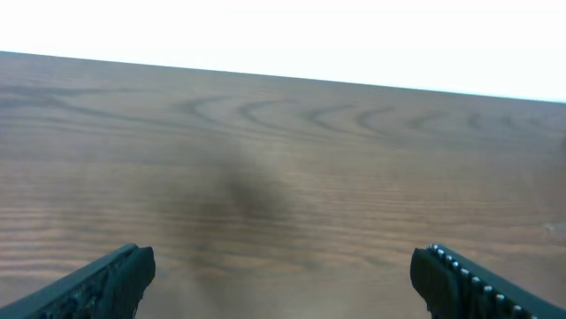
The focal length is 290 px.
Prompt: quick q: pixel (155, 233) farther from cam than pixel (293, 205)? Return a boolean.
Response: False

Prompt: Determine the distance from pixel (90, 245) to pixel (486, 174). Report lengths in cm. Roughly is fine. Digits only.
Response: 58

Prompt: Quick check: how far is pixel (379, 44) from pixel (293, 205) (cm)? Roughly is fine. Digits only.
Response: 33

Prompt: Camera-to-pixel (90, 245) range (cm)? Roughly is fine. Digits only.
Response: 31

